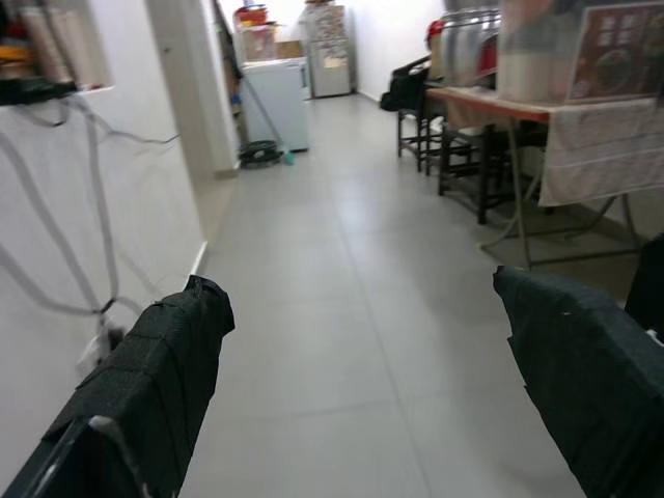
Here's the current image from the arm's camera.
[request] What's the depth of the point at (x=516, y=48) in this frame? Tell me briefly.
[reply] The point at (x=516, y=48) sits about 42.0 inches away.
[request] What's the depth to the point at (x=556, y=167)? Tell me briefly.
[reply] About 38.8 inches from the camera.
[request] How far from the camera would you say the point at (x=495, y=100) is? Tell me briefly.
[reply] I'd estimate 46.0 inches.
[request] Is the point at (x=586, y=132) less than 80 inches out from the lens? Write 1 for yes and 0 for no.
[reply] 1
